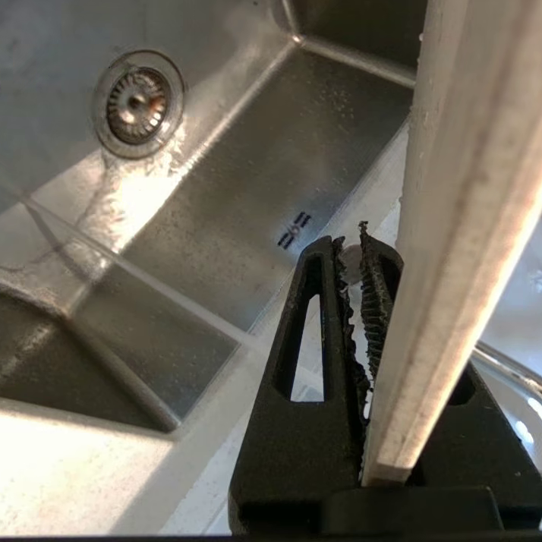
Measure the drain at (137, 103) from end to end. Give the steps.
Physical size ~ 11.3 cm
Edge pixels: (134, 158), (140, 50)
Apparent size = sqrt((140 - 134)**2 + (158 - 50)**2) = 108 px
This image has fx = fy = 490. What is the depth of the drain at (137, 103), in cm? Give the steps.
Depth = focal length * physical size / apparent size = 490 * 11.3 / 108 = 51.3 cm
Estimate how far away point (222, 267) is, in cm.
56.3
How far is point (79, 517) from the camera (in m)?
0.405
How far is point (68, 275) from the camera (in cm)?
55.4
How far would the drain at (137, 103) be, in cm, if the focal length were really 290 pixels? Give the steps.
Depth = focal length * physical size / apparent size = 290 * 11.3 / 108 = 30.3 cm
